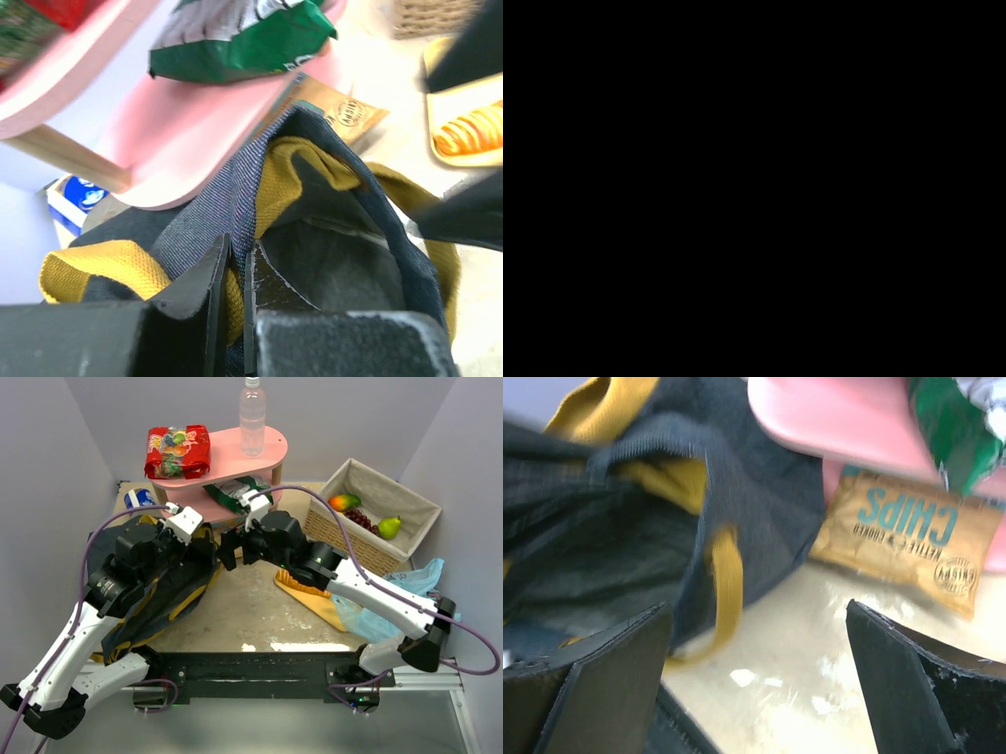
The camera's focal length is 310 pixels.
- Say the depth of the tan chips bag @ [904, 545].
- 373 mm
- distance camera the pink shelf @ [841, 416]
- 292 mm
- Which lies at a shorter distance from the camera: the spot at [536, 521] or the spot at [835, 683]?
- the spot at [536, 521]
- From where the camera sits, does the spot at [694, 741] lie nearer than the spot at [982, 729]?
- nope
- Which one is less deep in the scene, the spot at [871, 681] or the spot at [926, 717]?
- the spot at [926, 717]
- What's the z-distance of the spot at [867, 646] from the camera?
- 119 mm
